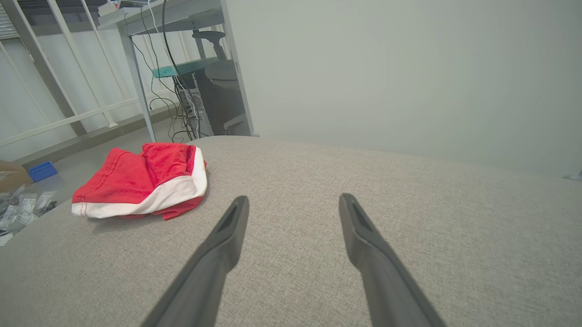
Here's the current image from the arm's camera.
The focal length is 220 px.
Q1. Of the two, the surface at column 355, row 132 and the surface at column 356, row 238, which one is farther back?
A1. the surface at column 355, row 132

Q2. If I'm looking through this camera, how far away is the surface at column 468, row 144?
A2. 52.0 centimetres

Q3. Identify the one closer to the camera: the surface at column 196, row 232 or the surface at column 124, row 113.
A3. the surface at column 196, row 232

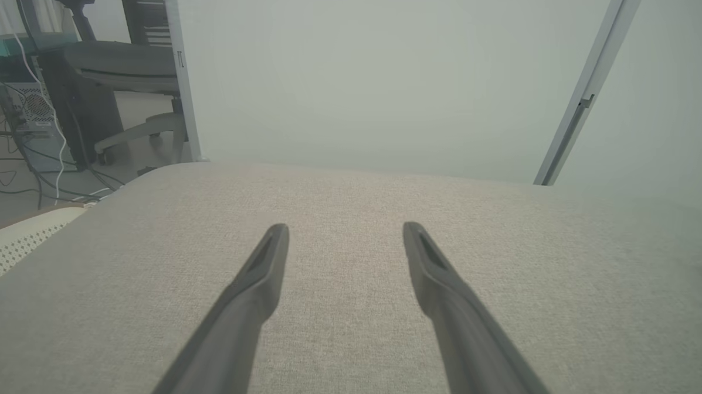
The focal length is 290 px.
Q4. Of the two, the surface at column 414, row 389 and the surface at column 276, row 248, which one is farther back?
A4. the surface at column 414, row 389

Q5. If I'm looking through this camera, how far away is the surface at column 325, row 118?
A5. 70.4 centimetres

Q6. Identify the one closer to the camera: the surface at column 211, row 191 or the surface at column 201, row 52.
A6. the surface at column 211, row 191

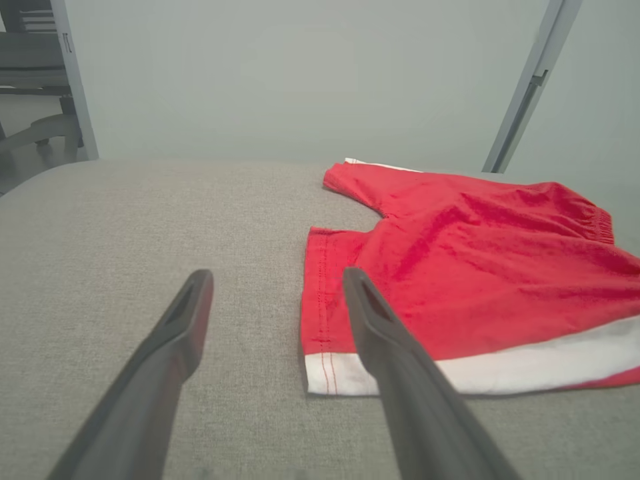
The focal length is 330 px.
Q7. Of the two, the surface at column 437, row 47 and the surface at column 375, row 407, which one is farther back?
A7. the surface at column 437, row 47

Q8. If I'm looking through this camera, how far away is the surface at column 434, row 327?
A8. 23.5 centimetres

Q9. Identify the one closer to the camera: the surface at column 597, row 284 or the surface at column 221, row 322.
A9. the surface at column 221, row 322

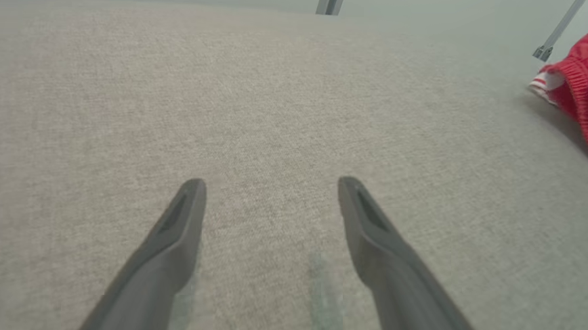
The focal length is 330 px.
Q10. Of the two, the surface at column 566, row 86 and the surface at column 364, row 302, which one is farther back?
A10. the surface at column 566, row 86

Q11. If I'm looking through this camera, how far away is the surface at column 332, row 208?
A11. 14.7 centimetres

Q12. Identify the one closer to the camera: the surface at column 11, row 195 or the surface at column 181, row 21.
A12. the surface at column 11, row 195

